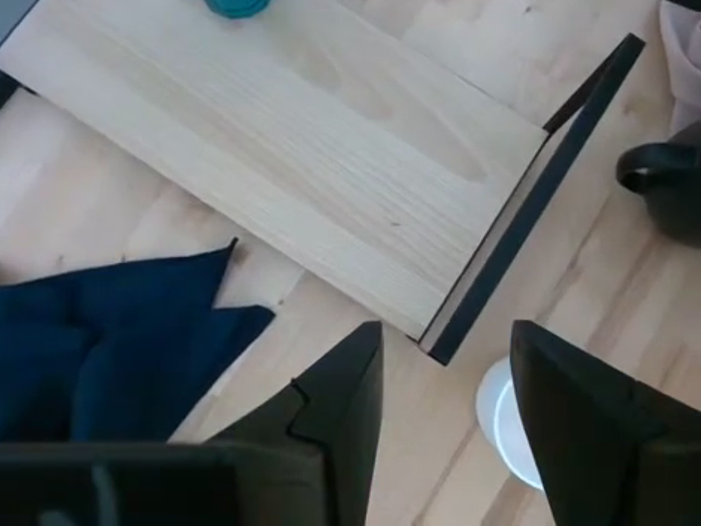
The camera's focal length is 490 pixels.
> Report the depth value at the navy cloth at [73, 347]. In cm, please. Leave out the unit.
36.6
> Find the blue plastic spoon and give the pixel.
not in this picture
